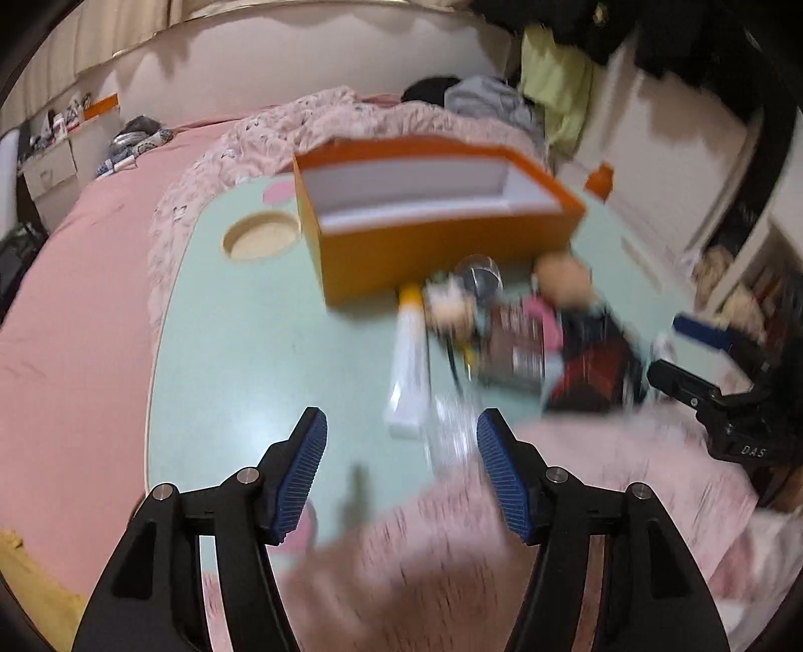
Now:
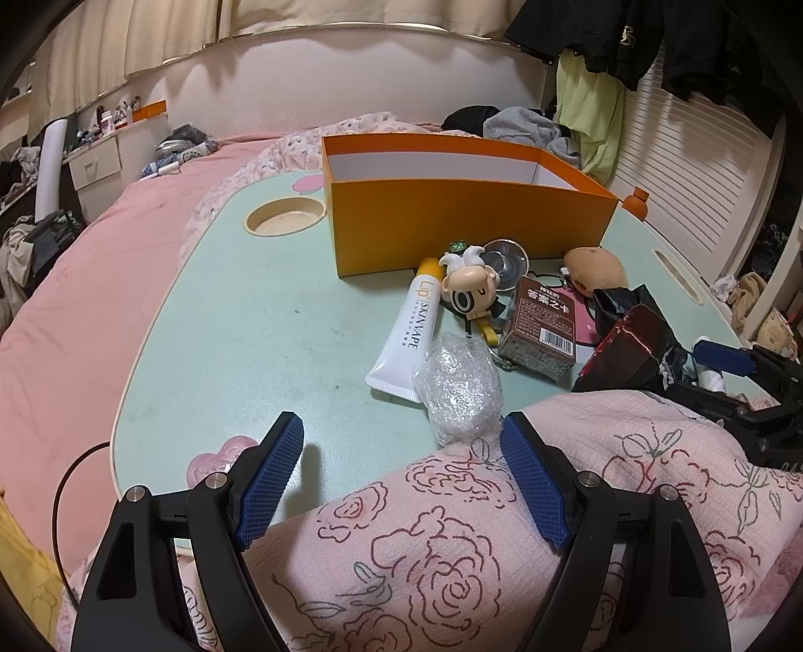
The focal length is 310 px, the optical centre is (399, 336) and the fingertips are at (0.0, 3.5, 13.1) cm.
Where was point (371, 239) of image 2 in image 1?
[356, 275]
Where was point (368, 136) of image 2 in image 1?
[339, 151]
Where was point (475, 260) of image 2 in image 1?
[456, 294]
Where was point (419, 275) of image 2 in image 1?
[403, 303]
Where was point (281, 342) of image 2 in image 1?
[287, 382]
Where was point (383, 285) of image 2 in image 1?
[368, 311]
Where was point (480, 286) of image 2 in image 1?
[460, 321]
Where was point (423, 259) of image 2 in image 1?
[404, 283]
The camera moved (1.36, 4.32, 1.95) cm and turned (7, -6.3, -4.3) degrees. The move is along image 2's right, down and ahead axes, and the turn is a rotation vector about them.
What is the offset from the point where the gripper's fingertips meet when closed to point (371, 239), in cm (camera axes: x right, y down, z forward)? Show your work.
In image 1: (356, 275)
Lens distortion: small
Without the rotation = (356, 275) rotated by (-7, 6.3, 4.3) degrees = (394, 312)
Shift in y = 312 − 239 = 73 px
Pixels from centre = 312 − 336 = -24 px
Depth = (focal length × move down − pixels from centre × move ahead) / shift = (310 × 4.32 − (-24) × 1.95) / 73 = (1339.2 − (-46.8)) / 73 = 1386 / 73 = 19.0 cm
Right of the camera ≈ -1.8 cm
Down from the camera ≈ -6.2 cm
Offset = (right, down, depth) − fingertips = (-1.8, -6.2, 19.0) − (0.0, 3.5, 13.1) = (-1.8, -9.7, 5.9) cm
Would the fingertips close on that exact spot? no
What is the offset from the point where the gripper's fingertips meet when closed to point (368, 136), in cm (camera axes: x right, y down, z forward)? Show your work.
In image 1: (339, 151)
Lens distortion: too large to triangulate
Depth by eye ≈ 23.3 cm
Right of the camera ≈ -2.8 cm
Down from the camera ≈ -17.9 cm
Offset = (right, down, depth) − fingertips = (-2.8, -17.9, 23.3) − (0.0, 3.5, 13.1) = (-2.8, -21.4, 10.2) cm
Would the fingertips close on that exact spot? no
